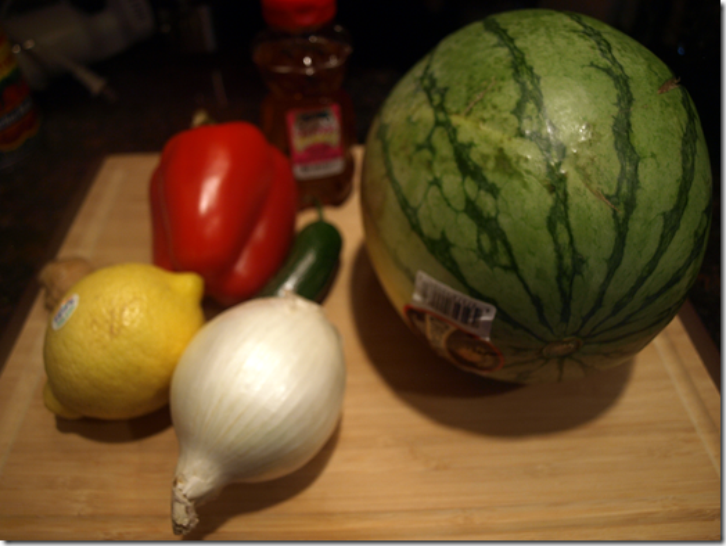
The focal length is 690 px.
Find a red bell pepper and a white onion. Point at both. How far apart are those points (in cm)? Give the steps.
Red bell pepper: at (223, 208), depth ≈ 41.2 cm
White onion: at (254, 399), depth ≈ 31.9 cm
Difference across the image ≈ 10.2 cm
Depth difference = 41.2 − 31.9 = 9.3 cm
Distance = √(difference across the image² + depth difference²) = √(10.2² + 9.3²) = 13.8 cm
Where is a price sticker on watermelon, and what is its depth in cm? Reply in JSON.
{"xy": [453, 324], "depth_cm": 33.3}
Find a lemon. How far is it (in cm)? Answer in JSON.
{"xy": [119, 341], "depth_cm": 33.6}
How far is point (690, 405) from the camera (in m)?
0.373
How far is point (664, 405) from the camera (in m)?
0.374
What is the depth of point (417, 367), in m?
0.399
